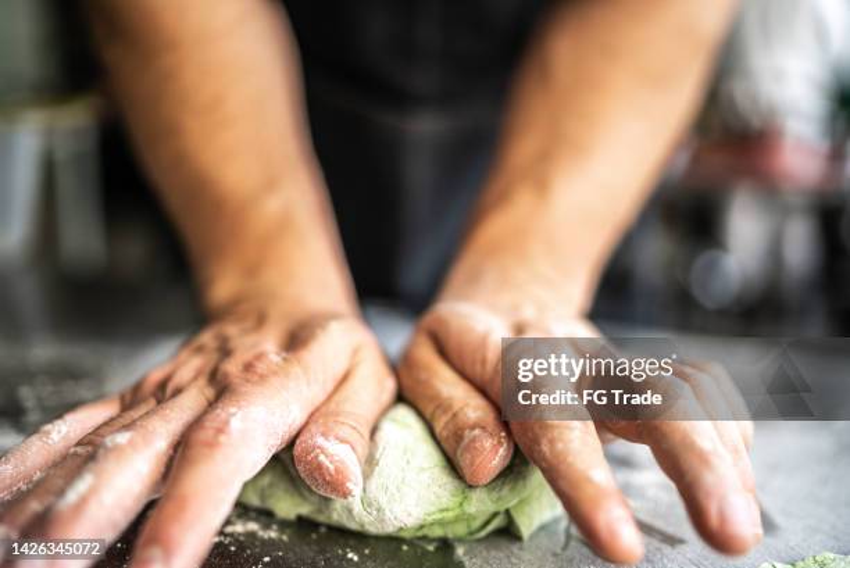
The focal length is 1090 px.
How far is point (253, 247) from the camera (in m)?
0.706
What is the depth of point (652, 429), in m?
0.486
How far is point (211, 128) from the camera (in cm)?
74.6
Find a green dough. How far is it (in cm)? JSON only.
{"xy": [411, 492], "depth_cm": 53.1}
